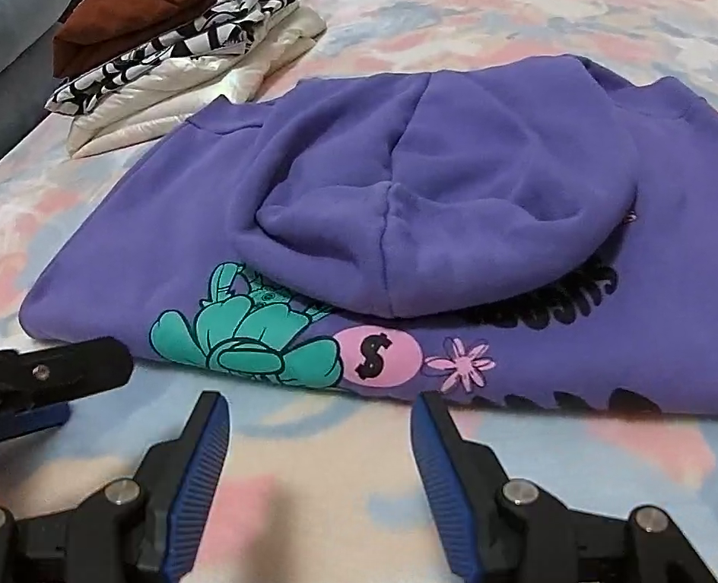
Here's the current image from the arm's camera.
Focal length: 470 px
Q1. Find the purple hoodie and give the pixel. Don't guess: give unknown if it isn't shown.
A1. 471,245

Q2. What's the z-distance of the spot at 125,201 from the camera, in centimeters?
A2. 31.8 centimetres

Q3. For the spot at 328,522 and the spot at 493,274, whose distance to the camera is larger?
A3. the spot at 493,274

